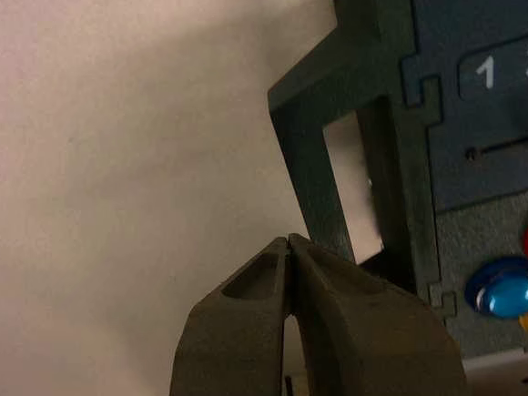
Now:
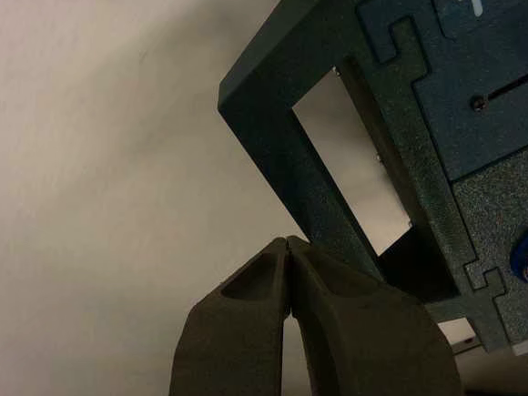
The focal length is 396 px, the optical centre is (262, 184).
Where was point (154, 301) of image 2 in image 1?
[267, 227]
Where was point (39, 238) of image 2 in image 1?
[194, 128]
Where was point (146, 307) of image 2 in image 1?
[256, 231]
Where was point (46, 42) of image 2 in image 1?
out of view
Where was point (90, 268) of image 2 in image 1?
[226, 174]
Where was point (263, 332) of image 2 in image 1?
on the gripper
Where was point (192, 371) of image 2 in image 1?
on the gripper
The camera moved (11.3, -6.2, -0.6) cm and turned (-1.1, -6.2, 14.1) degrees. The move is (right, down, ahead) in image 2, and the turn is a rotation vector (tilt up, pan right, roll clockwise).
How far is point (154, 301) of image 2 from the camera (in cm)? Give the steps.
In image 1: (267, 227)
Lens distortion: small
Corrected for the turn = (267, 227) rotated by (1.1, 6.2, -14.1) degrees = (319, 212)
Parallax in x = 319 - 154 = 165 px
Pixels from centre = 319 - 262 = 57 px
Depth = (focal length * move right - pixels from centre * move ahead) / parallax = (396 * 11.3 - 57 * (-0.6)) / 165 = (4474.8 - (-34.2)) / 165 = 4509 / 165 = 27.3 cm
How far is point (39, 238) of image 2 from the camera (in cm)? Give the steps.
In image 1: (194, 128)
Lens distortion: small
Corrected for the turn = (194, 128) rotated by (1.1, 6.2, -14.1) degrees = (225, 134)
Parallax in x = 225 - 39 = 186 px
Pixels from centre = 225 - 262 = -37 px
Depth = (focal length * move right - pixels from centre * move ahead) / parallax = (396 * 11.3 - (-37) * (-0.6)) / 186 = (4474.8 - 22.2) / 186 = 4452.6 / 186 = 23.9 cm
